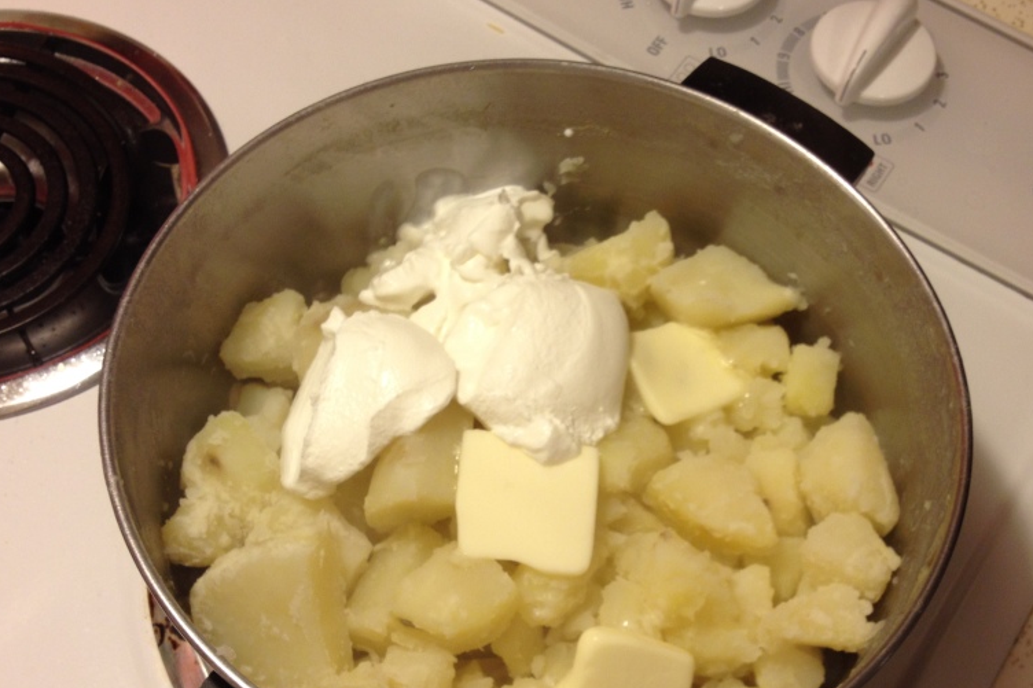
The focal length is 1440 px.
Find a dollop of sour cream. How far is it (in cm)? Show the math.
Pixel: (460, 344)
Edges: (283, 425), (599, 287)
Size in the image = sqrt((599 - 283)**2 + (425 - 287)**2) = 345 px
Actual size ~ 10.3 cm
Depth = focal length * actual size / size in the image = 1440 * 10.3 / 345 = 43.0 cm
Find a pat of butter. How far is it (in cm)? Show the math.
Pixel: (525, 506)
Edges: (459, 473), (595, 537)
Size in the image = sqrt((595 - 459)**2 + (537 - 473)**2) = 150 px
Actual size ~ 4.3 cm
Depth = focal length * actual size / size in the image = 1440 * 4.3 / 150 = 41.3 cm
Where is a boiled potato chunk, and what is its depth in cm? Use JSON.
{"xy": [276, 615], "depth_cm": 38.8}
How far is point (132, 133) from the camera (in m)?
0.49
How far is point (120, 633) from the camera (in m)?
0.42
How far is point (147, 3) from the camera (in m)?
0.51
